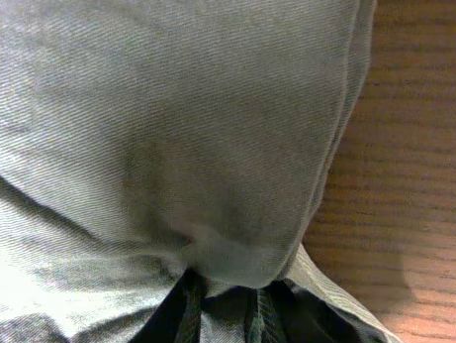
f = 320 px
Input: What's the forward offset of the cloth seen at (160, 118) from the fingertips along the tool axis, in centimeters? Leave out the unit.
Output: 0.6
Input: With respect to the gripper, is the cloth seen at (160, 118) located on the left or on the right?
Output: left
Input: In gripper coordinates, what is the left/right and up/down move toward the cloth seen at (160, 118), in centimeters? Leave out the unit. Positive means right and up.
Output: -1.6, 5.1
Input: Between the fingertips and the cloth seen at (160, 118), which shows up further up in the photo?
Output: the cloth seen at (160, 118)
